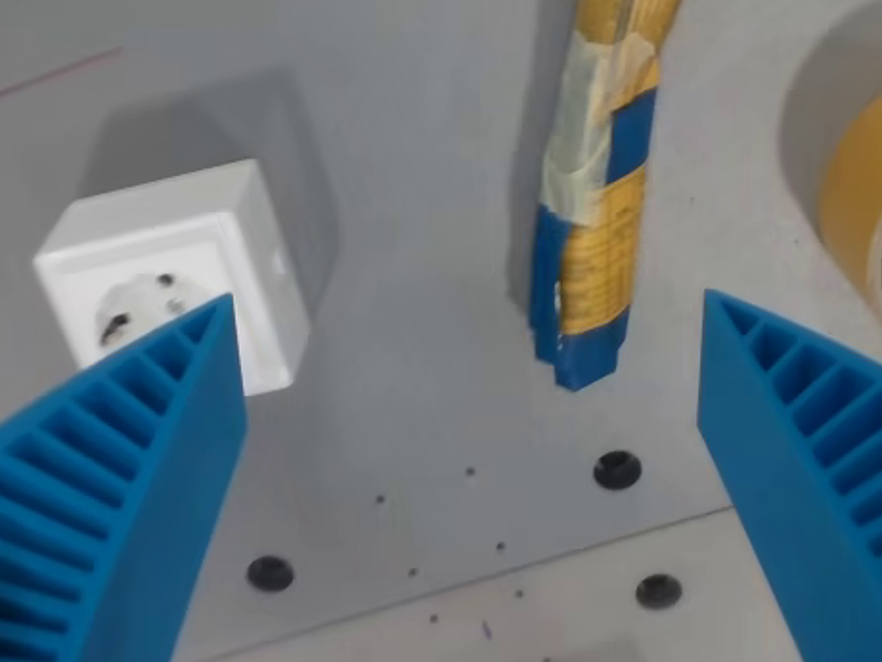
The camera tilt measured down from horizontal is 63°.
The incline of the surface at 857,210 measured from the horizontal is 90°.
